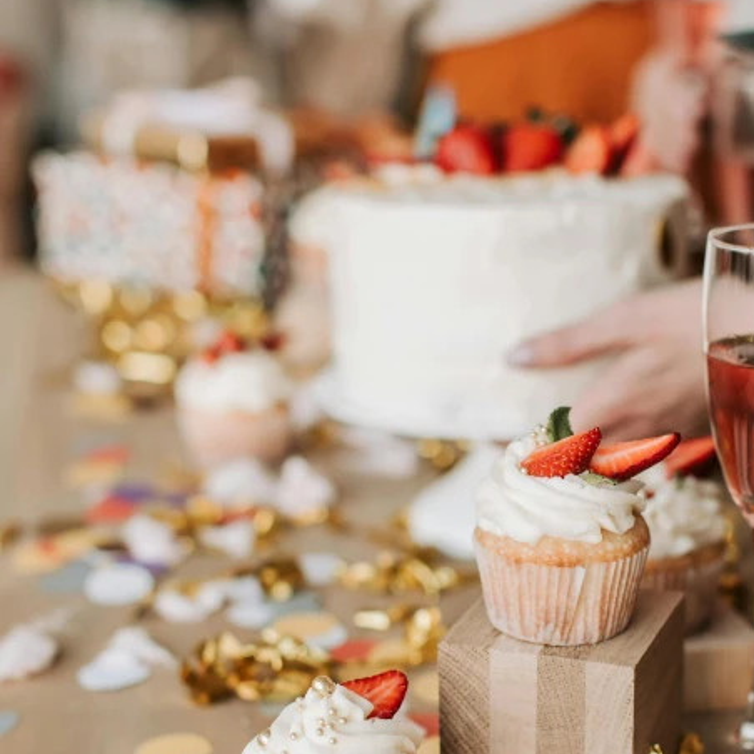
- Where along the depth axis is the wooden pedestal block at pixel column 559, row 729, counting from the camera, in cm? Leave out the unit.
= 82
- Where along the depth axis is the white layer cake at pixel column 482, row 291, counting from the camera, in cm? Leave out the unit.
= 107
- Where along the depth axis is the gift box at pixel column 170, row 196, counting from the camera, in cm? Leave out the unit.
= 165
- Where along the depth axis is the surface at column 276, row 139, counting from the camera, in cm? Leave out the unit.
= 166
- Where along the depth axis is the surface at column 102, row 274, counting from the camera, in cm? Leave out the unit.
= 174
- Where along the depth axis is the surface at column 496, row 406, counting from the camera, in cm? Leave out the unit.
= 108
